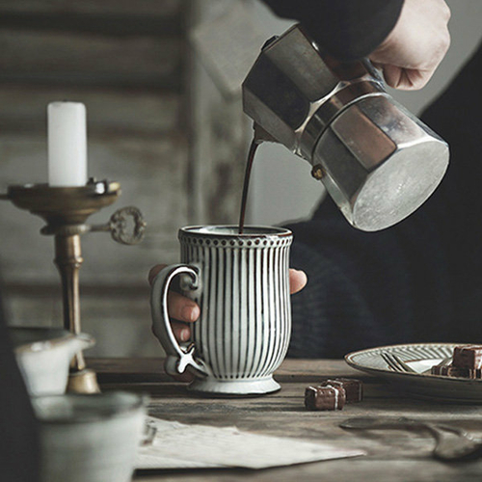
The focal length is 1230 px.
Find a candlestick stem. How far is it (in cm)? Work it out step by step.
Location: (69, 282)
Opposite edges: (66, 235), (77, 369)
Size in pixels = √((77 - 66)² + (369 - 235)²) = 134 px
True size ≈ 10.9 cm
Distance from the camera = focal length · true size / size in pixels = 1230 · 10.9 / 134 = 100.1 cm
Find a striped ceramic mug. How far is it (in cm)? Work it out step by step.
Location: (229, 307)
Opposite edges: (226, 393), (233, 226)
Size in pixels = √((233 - 226)² + (393 - 226)²) = 167 px
True size ≈ 13.7 cm
Distance from the camera = focal length · true size / size in pixels = 1230 · 13.7 / 167 = 100.9 cm
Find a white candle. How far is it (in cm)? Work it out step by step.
Location: (66, 144)
Opposite edges: (66, 102), (67, 186)
Size in pixels = √((67 - 66)² + (186 - 102)²) = 84 px
True size ≈ 7.0 cm
Distance from the camera = focal length · true size / size in pixels = 1230 · 7.0 / 84 = 102.5 cm
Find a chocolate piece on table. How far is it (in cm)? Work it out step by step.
Location: (324, 397)
Opposite edges: (305, 397), (345, 398)
Size in pixels = √((345 - 305)² + (398 - 397)²) = 40 px
True size ≈ 3.2 cm
Distance from the camera = focal length · true size / size in pixels = 1230 · 3.2 / 40 = 98.4 cm
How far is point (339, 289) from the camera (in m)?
1.431
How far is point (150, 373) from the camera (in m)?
1.106
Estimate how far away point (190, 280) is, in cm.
100.4
